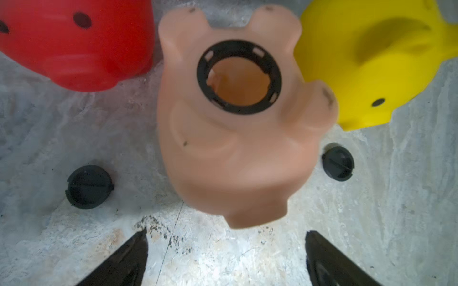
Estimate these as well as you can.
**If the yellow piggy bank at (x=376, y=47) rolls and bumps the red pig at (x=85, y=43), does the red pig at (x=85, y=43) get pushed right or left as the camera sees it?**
Left

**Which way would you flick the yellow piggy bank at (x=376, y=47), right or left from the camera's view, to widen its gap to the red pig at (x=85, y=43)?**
Right

